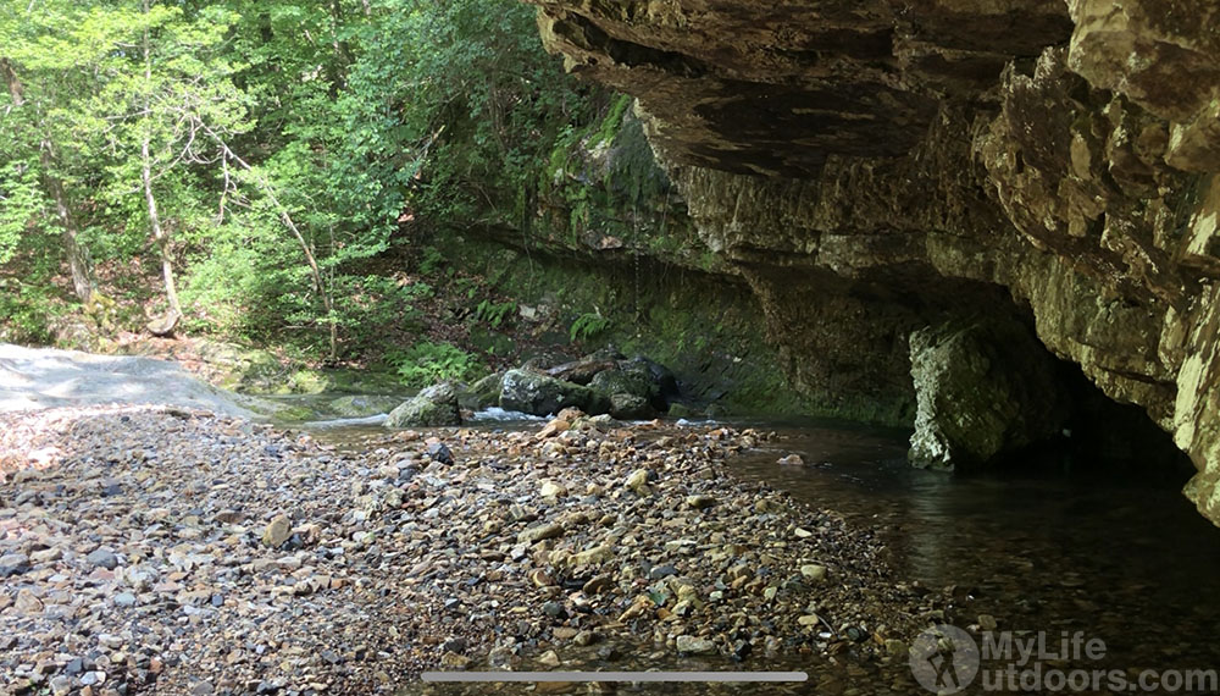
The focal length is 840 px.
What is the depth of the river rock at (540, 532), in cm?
641.0
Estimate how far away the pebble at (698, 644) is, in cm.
460.2
